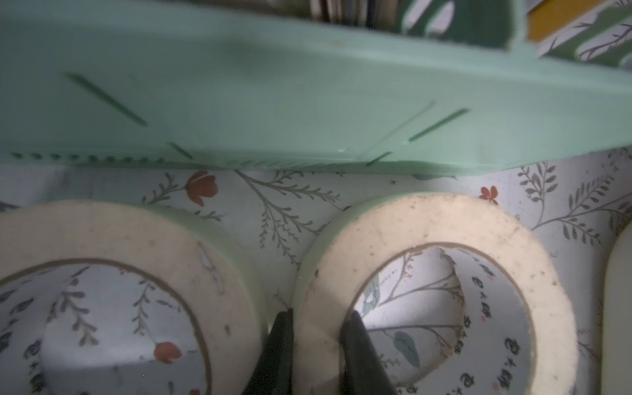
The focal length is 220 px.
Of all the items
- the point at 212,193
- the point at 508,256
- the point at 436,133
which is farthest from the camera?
the point at 212,193

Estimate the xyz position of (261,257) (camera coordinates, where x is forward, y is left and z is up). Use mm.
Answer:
(114, 28, -29)

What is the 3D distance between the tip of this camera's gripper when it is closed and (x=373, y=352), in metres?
0.031

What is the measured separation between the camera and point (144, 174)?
10.7 centimetres

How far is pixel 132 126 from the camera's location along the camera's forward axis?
0.199 feet

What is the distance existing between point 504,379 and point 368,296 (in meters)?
0.065

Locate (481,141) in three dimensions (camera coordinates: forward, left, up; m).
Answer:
(0.079, -0.059, 0.018)

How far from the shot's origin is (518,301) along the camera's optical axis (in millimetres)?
92

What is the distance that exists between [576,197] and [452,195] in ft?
0.474

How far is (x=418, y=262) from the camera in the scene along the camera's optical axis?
12.9 centimetres

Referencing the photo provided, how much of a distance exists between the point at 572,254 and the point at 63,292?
0.291 metres

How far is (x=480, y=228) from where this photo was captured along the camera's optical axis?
3.48 inches

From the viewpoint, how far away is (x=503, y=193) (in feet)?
0.470

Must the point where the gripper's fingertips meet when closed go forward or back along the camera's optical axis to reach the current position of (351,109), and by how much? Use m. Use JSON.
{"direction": "back", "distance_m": 0.043}

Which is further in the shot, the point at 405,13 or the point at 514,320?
the point at 514,320

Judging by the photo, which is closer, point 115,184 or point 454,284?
point 115,184

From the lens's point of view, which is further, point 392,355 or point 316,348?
point 392,355

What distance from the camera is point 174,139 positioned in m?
0.070

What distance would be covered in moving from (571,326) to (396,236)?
0.084 metres

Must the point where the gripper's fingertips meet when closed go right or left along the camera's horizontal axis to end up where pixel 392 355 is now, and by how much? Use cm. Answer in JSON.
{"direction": "right", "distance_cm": 4.3}

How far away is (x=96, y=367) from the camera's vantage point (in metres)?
0.098

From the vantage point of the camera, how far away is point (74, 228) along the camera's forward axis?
0.071 metres

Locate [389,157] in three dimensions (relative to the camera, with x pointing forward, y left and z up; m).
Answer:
(0.097, -0.032, 0.016)

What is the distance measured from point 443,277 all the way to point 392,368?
0.056 metres

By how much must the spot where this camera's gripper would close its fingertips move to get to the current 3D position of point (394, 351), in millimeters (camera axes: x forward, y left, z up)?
(28, -44, -30)

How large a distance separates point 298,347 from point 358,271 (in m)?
0.032

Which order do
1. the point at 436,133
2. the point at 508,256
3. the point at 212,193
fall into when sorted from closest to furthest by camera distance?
the point at 436,133
the point at 508,256
the point at 212,193
